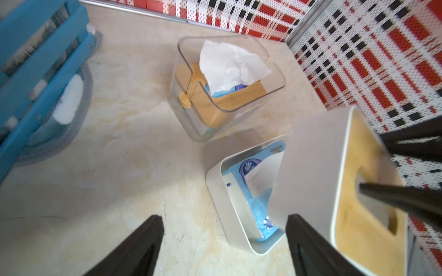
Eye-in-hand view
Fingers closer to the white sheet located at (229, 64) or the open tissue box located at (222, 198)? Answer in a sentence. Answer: Weighing the open tissue box located at (222, 198) against the white sheet located at (229, 64), the one closer to the hand is the open tissue box.
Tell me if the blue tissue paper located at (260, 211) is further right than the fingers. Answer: Yes.
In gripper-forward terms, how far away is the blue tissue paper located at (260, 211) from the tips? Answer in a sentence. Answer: Measured along the approach axis, the fingertips are short of the blue tissue paper located at (260, 211) by 8.3cm.
